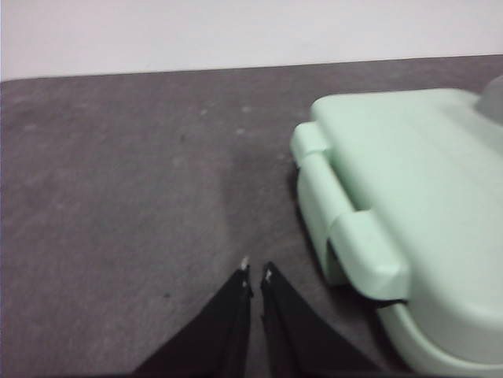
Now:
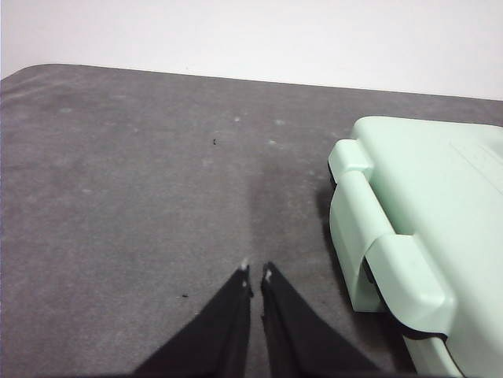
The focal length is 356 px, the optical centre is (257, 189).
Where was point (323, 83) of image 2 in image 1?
[287, 63]
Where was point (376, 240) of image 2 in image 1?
[336, 220]
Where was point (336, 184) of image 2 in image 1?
[299, 168]
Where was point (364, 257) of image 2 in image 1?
[328, 237]
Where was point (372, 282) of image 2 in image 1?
[338, 258]
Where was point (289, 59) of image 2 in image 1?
[249, 43]
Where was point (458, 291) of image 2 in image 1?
[411, 258]
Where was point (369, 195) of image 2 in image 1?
[329, 176]
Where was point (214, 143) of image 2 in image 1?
[183, 140]
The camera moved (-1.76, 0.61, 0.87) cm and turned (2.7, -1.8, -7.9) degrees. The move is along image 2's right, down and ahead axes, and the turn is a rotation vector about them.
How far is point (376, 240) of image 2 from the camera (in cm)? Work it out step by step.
Match in image 1: (336, 220)
Lens distortion: small
Without the rotation = (336, 220) rotated by (-2.7, 1.8, 7.9) degrees = (342, 249)
Parallax in x = 342 - 376 = -34 px
Pixels from centre = 342 - 257 = 85 px
Depth = (focal length * move right - pixels from centre * move ahead) / parallax = (356 * (-1.76) - 85 * 0.87) / (-34) = (-626.56 - 73.95) / (-34) = -700.51 / (-34) = 20.6 cm
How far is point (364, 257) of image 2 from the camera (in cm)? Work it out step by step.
Match in image 1: (328, 237)
Lens distortion: small
Without the rotation = (328, 237) rotated by (-2.7, 1.8, 7.9) degrees = (332, 265)
Parallax in x = 332 - 364 = -32 px
Pixels from centre = 332 - 257 = 75 px
Depth = (focal length * move right - pixels from centre * move ahead) / parallax = (356 * (-1.76) - 75 * 0.87) / (-32) = (-626.56 - 65.25) / (-32) = -691.81 / (-32) = 21.6 cm
